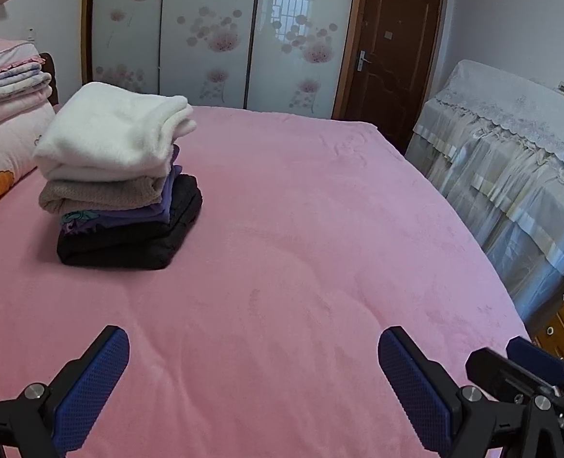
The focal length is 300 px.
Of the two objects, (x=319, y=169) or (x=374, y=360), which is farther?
(x=319, y=169)

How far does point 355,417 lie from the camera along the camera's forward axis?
1.280 ft

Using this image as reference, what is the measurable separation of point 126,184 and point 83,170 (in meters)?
0.091

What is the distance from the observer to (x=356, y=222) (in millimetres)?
830

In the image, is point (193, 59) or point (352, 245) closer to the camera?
point (352, 245)

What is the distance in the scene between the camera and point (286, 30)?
188.5cm

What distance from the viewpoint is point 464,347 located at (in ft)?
1.734

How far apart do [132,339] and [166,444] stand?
193 mm

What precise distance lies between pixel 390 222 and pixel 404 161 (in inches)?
24.32

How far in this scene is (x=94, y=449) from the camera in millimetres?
268

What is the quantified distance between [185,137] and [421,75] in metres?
2.736

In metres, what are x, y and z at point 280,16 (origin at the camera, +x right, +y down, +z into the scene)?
(0.032, -1.586, 1.810)

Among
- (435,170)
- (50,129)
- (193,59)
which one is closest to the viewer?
(50,129)

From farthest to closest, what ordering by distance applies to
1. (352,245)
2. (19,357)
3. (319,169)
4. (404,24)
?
1. (404,24)
2. (319,169)
3. (352,245)
4. (19,357)

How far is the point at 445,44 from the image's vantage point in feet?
7.686

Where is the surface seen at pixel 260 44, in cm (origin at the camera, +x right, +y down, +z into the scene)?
(-12.4, -139.7, 194.4)

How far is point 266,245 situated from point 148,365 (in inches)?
15.03

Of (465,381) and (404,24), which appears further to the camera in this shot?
(404,24)

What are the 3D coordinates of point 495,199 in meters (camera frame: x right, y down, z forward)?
(1.014, -0.152, 1.143)

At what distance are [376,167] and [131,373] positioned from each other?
113.0cm

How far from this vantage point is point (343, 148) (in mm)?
1328

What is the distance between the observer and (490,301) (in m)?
0.660

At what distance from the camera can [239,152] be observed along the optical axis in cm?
111.1
